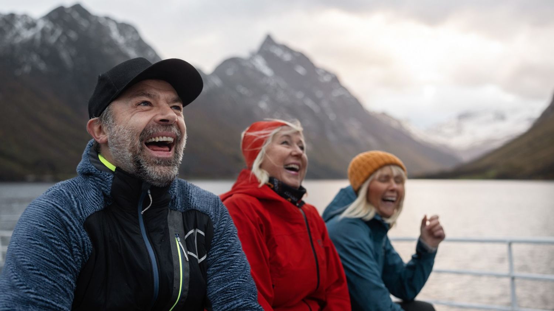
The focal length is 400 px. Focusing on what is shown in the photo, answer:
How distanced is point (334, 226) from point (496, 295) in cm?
1570

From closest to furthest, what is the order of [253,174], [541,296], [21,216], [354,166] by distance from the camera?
[21,216] → [253,174] → [354,166] → [541,296]

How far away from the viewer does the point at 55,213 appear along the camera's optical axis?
1737 millimetres

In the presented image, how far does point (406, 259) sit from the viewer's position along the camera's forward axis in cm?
2106

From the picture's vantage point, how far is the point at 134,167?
1.98m

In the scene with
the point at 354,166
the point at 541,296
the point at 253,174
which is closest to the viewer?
the point at 253,174

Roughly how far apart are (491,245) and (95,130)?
2936cm

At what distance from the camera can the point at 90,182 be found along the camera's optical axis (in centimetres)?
192

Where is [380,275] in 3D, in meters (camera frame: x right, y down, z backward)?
(0.93, 1.08, -3.61)

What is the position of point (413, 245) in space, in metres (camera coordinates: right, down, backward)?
(8.99, 5.91, -26.39)

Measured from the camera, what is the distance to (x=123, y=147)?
6.49 feet

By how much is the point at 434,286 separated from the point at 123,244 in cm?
1689

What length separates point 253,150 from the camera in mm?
3578

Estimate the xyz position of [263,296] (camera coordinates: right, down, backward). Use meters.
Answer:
(-0.09, 0.99, -2.80)

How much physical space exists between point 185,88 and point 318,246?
175 cm

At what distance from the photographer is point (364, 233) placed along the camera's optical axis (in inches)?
145

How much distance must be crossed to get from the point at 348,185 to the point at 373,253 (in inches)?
27.9

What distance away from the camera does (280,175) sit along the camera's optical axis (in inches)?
137

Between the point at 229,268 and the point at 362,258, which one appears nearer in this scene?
the point at 229,268

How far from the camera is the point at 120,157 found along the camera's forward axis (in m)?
1.98

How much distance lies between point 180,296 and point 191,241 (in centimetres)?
28

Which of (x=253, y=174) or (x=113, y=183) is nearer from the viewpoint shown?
(x=113, y=183)
